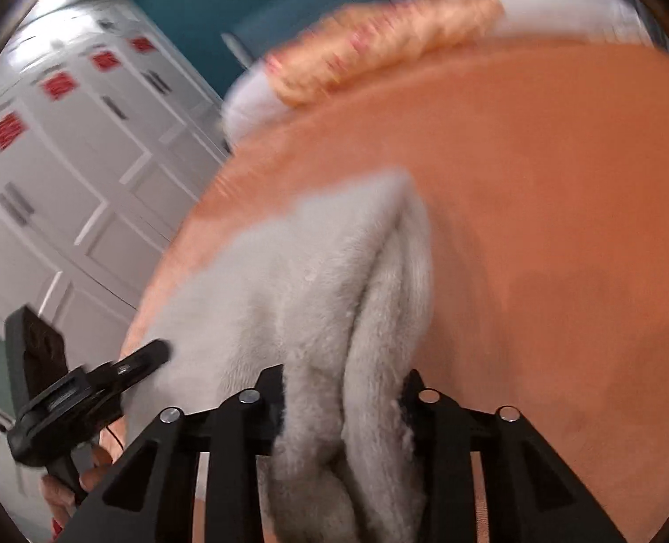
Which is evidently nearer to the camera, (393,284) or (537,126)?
(393,284)

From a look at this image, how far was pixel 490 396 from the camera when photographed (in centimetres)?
11.0

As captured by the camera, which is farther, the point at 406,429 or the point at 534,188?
the point at 534,188

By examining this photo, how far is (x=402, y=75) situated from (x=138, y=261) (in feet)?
4.17

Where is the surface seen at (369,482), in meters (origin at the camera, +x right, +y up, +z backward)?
(0.010, -0.062, -0.061)

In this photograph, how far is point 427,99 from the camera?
352 mm

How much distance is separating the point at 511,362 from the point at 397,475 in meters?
0.09

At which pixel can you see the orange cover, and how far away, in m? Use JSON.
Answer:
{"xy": [538, 209], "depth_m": 0.152}

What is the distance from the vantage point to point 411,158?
27.1cm

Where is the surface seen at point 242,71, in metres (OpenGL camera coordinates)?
(-0.661, 1.433, -1.464)

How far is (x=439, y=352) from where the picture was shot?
0.459 ft

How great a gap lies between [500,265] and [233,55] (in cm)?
209.9

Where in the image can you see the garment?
(296,275)

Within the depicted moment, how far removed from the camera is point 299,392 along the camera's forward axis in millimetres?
82

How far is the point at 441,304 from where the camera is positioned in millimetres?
157

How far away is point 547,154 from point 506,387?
0.666 feet

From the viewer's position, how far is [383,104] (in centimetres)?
42.9

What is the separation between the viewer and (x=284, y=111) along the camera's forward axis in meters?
0.80

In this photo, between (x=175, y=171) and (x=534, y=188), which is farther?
(x=175, y=171)
